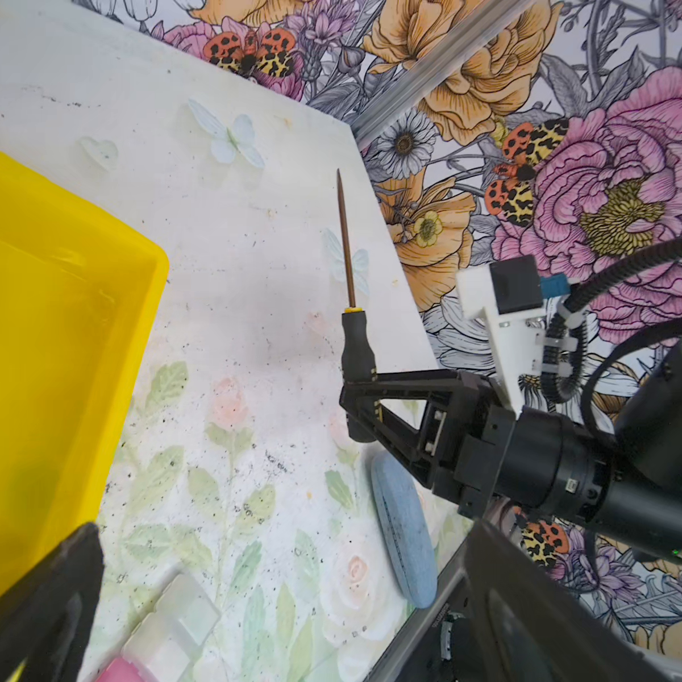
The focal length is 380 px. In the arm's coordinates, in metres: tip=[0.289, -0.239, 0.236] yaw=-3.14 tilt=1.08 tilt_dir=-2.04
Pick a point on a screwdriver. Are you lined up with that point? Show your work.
Screwdriver: pixel (358, 358)
Where the gripper would land, going straight down: (71, 531)
Error right in the picture ≈ 0.133 m
Error up in the picture ≈ 0.104 m
Picture right, in the arm's axes = (cos(yaw), sin(yaw)) = (cos(-3.14), sin(-3.14)) = (-1.000, -0.002)
Picture up, in the arm's axes = (-sin(yaw), cos(yaw)) = (0.002, -1.000)
Move = error right × picture right + error up × picture up = 0.133 × (-1.000, -0.002) + 0.104 × (0.002, -1.000) = (-0.133, -0.104) m
Target = tip + move = (0.289, -0.239) + (-0.133, -0.104) = (0.156, -0.343) m
Distance to move = √((-0.133)² + (-0.104)²) = 0.169 m
Lined up (within 0.02 m)? 0.169 ≥ 0.02, so no
